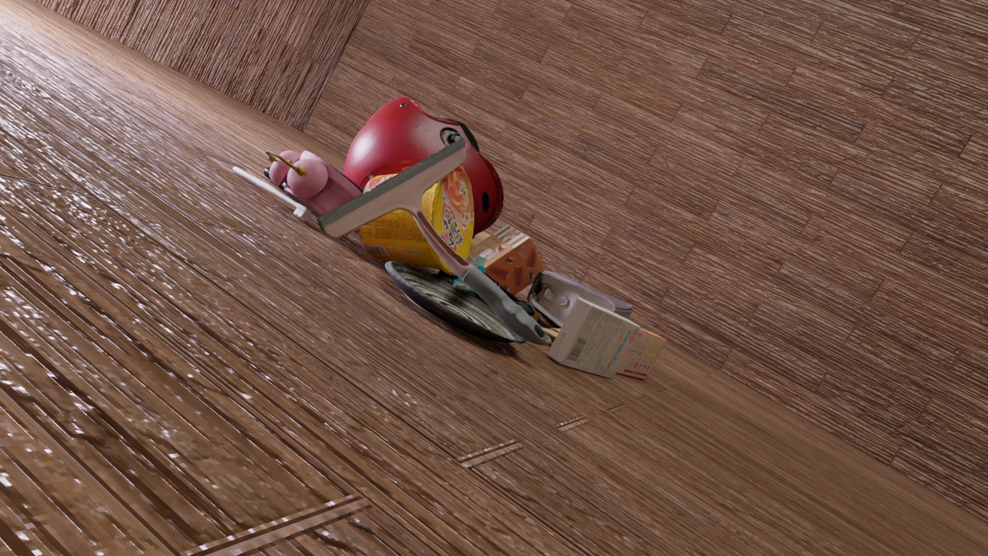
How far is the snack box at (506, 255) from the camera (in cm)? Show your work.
Edge pixels: (475, 235), (532, 281)
Actual size: about 12.6 cm
Size in pixels = sqrt((532 - 475)^2 + (281 - 235)^2) = 73 px
Focal length: about 710 px
Depth = focal length * actual size / size in pixels = 710 * 12.6 / 73 = 122.5 cm
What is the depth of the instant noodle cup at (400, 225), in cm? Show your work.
Edge pixels: (358, 230), (473, 230)
Actual size: about 14.6 cm
Size in pixels = 473 - 358 = 115 px
Depth = focal length * actual size / size in pixels = 710 * 14.6 / 115 = 90.1 cm
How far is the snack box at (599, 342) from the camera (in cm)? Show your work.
Edge pixels: (606, 309), (575, 369)
Actual size: about 8.9 cm
Size in pixels = sqrt((606 - 575)^2 + (369 - 309)^2) = 68 px
Depth = focal length * actual size / size in pixels = 710 * 8.9 / 68 = 92.9 cm
